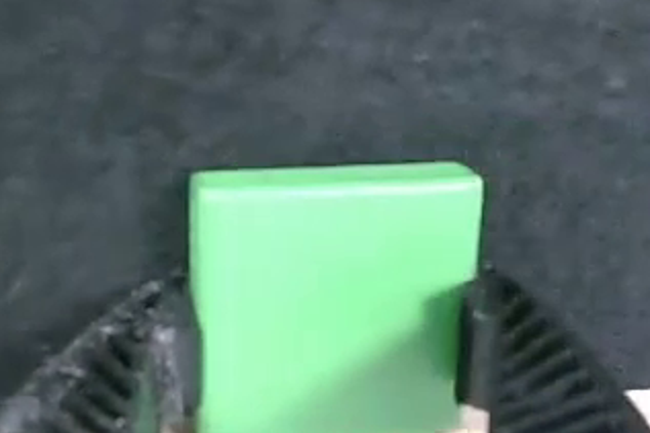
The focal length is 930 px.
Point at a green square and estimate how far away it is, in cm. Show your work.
Position in the image: (331, 282)
Opposite edges: (196, 313), (458, 303)
Apparent size = √((458 - 196)² + (313 - 303)²) = 262 px
True size ≈ 3.4 cm
Depth = focal length · true size / apparent size = 930 · 3.4 / 262 = 12.1 cm
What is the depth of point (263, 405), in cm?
12.0
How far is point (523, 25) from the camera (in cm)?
12.4
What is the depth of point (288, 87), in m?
0.119
